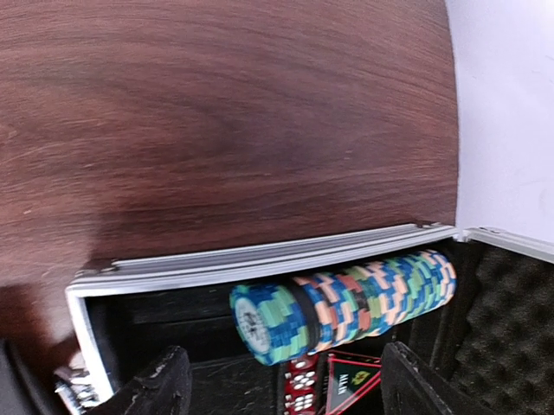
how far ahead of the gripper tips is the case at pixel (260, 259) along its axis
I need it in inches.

1.6 in

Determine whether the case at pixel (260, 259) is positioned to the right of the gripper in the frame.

no

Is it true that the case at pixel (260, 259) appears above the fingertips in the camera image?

yes

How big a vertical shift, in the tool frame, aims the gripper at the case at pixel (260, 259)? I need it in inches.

up 0.7 in

